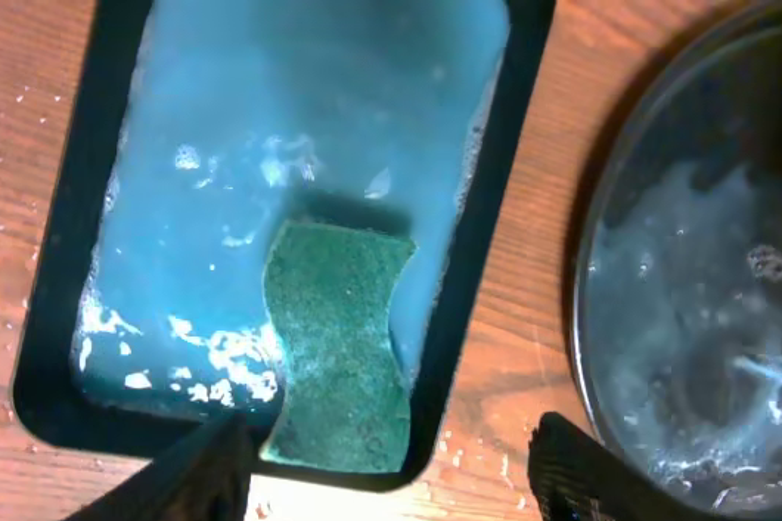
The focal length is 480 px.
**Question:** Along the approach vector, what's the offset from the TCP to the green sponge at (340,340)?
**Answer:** 12.2 cm

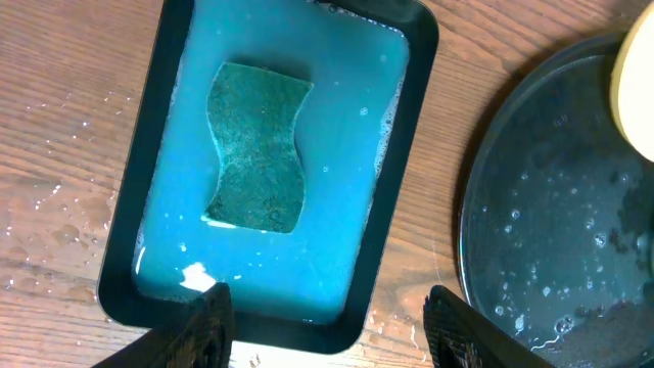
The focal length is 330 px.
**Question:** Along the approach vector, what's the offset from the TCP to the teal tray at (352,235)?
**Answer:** 16.4 cm

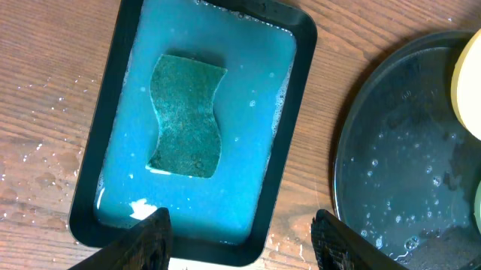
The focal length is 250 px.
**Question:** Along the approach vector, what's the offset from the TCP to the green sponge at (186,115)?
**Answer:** 15.7 cm

